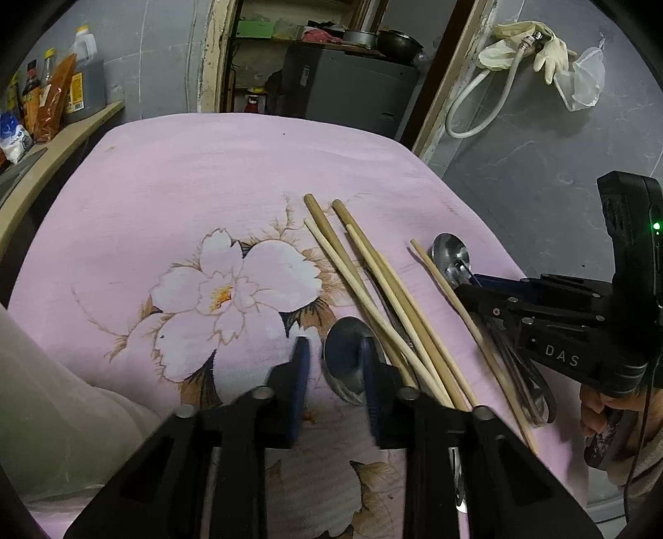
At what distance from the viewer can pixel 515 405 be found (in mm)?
123

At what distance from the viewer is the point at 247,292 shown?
5.25 inches

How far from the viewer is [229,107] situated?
1.220 metres

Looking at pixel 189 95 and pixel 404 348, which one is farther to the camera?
pixel 189 95

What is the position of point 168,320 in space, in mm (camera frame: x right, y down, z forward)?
(-86, 21, 112)

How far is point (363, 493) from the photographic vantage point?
8.5 centimetres

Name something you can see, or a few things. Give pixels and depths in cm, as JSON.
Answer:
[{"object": "spoon", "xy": [346, 357], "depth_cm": 11.8}]

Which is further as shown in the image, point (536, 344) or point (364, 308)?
point (364, 308)

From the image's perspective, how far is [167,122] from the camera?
0.228 meters

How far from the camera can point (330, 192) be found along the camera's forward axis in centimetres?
21.2

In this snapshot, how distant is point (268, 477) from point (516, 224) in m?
0.833

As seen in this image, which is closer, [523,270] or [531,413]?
[531,413]

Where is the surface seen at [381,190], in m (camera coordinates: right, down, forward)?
(0.048, -0.089, 0.238)

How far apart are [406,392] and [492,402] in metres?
0.100

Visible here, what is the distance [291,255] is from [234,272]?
0.038 m

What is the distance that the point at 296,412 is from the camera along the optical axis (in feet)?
0.252

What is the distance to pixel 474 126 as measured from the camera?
664mm

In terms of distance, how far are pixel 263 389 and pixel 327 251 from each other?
10.8cm
